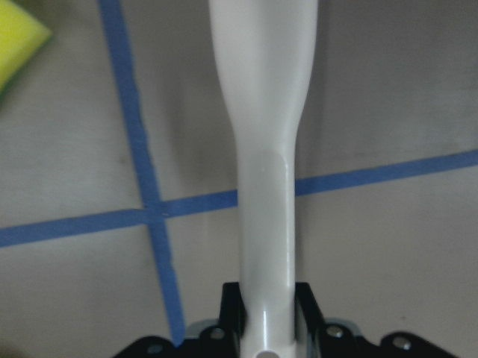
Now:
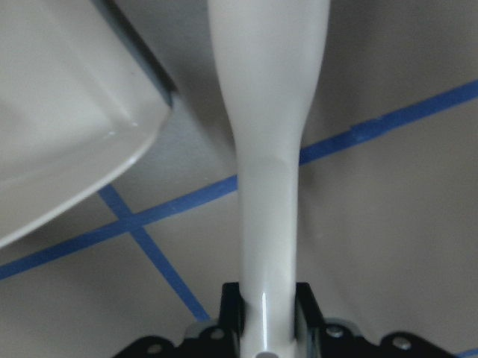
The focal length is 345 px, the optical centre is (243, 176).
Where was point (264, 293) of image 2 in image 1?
moved
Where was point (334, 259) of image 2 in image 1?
out of view
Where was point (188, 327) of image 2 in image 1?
on the gripper
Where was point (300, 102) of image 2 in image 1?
moved
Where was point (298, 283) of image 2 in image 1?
on the gripper
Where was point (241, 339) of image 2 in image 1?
moved
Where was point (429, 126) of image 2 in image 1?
out of view
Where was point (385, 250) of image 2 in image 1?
out of view
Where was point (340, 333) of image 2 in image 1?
on the gripper
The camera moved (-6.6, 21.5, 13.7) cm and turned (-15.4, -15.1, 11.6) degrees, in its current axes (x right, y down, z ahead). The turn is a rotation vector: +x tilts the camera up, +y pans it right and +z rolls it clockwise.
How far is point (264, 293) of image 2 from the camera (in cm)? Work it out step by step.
Same point in image 1: it moved, so can't triangulate
Depth by eye ~ 13.4 cm
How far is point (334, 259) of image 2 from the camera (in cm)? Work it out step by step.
Same point in image 1: out of view, so can't triangulate
Depth by eye ~ 22.9 cm
